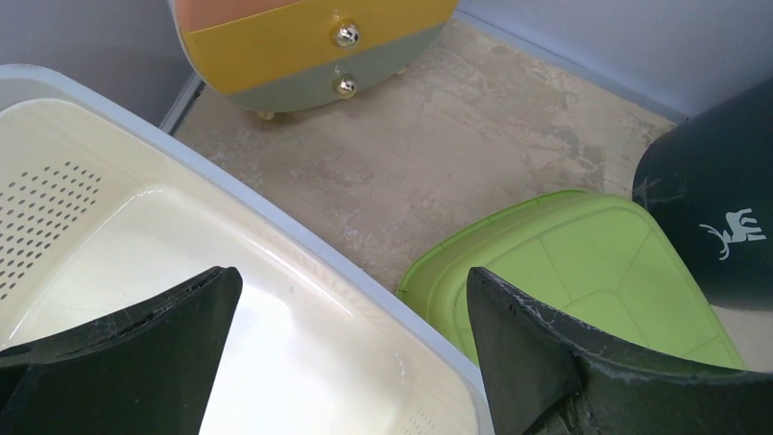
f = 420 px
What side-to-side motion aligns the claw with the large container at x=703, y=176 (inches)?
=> Right: 12.3 inches
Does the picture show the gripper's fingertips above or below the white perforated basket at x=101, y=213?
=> Below
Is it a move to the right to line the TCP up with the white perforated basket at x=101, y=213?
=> Nope
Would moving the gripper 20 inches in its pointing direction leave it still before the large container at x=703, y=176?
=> Nope
